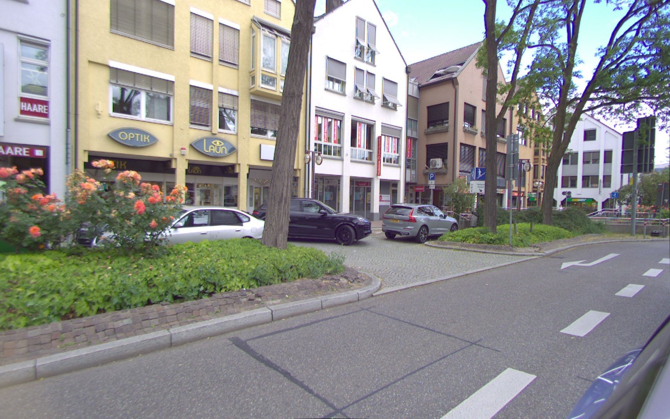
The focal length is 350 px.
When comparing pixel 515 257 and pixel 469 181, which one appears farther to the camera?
pixel 469 181

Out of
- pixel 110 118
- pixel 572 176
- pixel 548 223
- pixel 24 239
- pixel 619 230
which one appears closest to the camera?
pixel 24 239

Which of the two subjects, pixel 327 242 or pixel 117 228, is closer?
pixel 117 228

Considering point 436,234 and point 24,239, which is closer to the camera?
point 24,239

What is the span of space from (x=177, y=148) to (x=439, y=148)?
2436 centimetres

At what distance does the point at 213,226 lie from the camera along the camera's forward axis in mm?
9173

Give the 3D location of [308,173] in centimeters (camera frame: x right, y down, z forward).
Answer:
(-137, -191, 2134)

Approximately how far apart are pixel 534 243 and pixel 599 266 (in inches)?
129

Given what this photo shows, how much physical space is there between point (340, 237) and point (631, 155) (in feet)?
59.4

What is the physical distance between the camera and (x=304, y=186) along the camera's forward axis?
69.2ft

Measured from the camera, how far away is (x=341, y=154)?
2353 cm

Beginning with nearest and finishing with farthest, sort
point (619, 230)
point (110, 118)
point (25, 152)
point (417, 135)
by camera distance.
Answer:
point (25, 152) → point (110, 118) → point (619, 230) → point (417, 135)

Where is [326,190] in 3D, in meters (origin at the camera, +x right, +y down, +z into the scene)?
(-0.30, -1.08, 26.16)

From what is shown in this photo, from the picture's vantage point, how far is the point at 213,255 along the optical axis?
5627 mm

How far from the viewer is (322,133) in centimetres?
2228

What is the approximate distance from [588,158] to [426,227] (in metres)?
49.0

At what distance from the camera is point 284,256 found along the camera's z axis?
607 centimetres

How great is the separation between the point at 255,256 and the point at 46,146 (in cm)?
1293

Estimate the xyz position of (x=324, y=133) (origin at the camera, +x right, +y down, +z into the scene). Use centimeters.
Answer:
(-37, -445, 2243)

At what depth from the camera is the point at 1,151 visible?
40.8ft

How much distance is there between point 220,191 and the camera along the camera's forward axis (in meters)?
20.7

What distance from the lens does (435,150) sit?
29917mm

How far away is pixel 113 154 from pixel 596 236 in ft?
74.5
